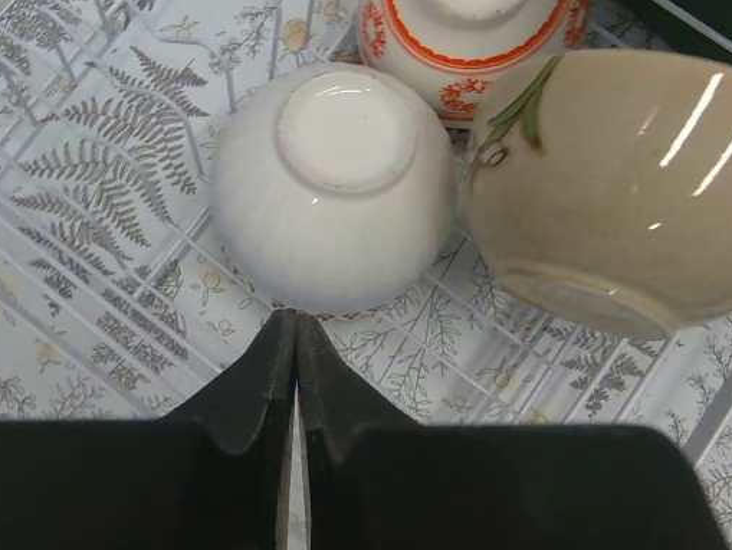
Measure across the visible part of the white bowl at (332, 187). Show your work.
Physical size ≈ 10.1 cm
Edges: (228, 138), (442, 241)
Apparent size = √((442 − 228)² + (241 − 138)²) = 237 px
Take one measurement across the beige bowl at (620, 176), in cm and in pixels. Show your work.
Physical size ≈ 9.1 cm
Edges: (618, 51), (618, 333)
Apparent size = 333 − 51 = 282 px
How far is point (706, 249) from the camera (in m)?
0.155
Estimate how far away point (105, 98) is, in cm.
32.3
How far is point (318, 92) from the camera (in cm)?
22.2
